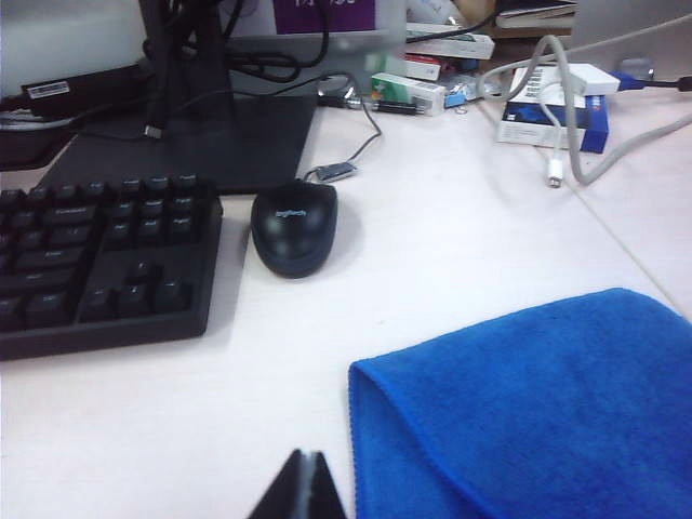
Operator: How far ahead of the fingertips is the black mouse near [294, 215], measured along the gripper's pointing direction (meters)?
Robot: 0.240 meters.
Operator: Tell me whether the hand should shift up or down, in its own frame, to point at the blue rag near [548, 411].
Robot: Down.
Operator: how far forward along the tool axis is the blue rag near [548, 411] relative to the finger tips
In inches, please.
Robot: 4.0 inches.
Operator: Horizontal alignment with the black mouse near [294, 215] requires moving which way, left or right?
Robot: Left.
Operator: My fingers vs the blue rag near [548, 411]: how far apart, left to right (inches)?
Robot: Right 3.8 inches.
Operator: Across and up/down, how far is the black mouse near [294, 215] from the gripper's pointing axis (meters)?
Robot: Left 0.034 meters and down 0.055 meters.
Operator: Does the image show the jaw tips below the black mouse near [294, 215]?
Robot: Yes.
